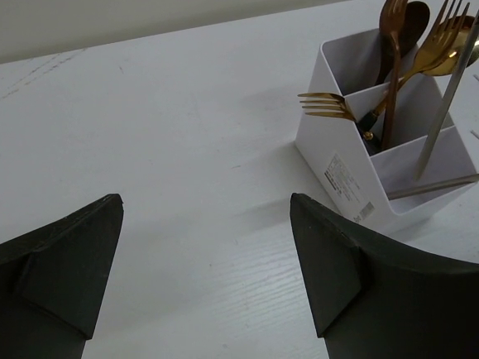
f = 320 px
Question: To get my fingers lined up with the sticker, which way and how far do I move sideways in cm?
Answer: right by 12.4

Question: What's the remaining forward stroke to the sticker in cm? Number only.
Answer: 10.7

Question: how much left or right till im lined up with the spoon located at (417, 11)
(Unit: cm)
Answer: right by 17.7

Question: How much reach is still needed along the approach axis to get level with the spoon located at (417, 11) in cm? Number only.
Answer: 19.1

